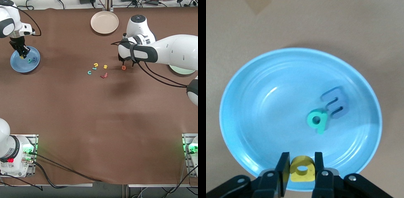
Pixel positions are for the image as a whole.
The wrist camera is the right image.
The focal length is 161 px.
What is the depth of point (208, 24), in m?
0.181
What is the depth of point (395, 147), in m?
0.224
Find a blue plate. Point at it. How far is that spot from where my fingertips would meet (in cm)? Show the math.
Where the fingertips would meet: pixel (302, 161), depth ≈ 16.4 cm
Blue plate: pixel (253, 136), depth ≈ 22.1 cm
Ahead = object depth − fingertip depth = 22.1 − 16.4 = 5.7 cm
Right of the fingertips ≈ -7.1 cm
Down from the fingertips ≈ -1.3 cm
Straight-line distance = √(ahead² + right² + down²) = √(5.7² + (-7.1)² + (-1.3)²) = 9.2 cm
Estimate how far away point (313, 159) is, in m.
0.230
